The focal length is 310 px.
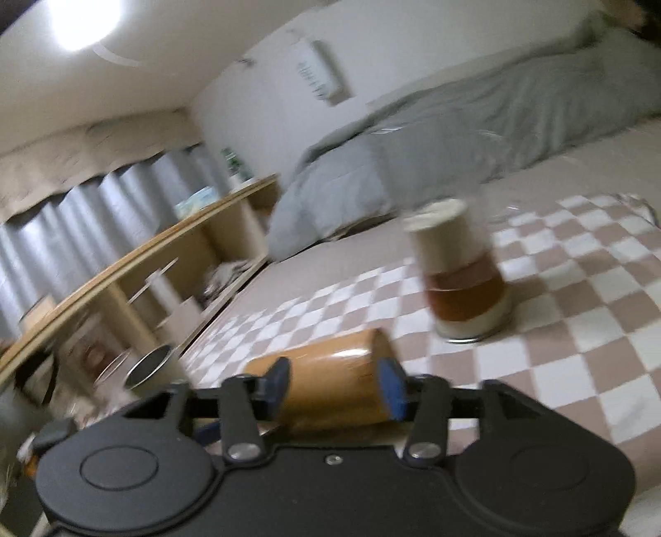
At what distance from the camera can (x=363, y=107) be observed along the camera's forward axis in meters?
1.19

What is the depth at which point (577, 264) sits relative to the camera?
0.23 metres

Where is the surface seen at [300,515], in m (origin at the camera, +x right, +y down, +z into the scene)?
(-0.006, 0.037, 0.040)

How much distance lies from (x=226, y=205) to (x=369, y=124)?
662mm

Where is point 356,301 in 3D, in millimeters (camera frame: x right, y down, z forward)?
(25, 18, 415)

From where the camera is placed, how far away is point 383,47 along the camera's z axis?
1.02 m

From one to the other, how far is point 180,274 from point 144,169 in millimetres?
548

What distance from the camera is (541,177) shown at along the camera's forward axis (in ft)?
2.10

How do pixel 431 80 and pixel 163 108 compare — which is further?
pixel 163 108

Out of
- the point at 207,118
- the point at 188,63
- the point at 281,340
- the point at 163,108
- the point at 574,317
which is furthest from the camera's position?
the point at 207,118

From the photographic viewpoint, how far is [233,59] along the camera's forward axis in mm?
1145

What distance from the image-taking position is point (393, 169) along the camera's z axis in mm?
214

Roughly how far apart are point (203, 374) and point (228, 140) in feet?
4.51

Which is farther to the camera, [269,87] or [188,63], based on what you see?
[269,87]

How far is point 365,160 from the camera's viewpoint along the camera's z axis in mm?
1004

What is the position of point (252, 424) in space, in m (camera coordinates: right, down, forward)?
(-0.021, 0.033, 0.068)

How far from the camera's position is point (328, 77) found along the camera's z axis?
1.08 m

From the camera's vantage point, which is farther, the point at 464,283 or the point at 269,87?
the point at 269,87

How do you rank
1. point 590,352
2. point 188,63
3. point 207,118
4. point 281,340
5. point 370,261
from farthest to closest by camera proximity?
1. point 207,118
2. point 188,63
3. point 370,261
4. point 281,340
5. point 590,352

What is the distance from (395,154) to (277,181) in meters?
1.39

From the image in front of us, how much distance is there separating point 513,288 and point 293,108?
1360 millimetres

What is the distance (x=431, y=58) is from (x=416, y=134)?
4.052 feet

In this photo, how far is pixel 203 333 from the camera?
0.81 m
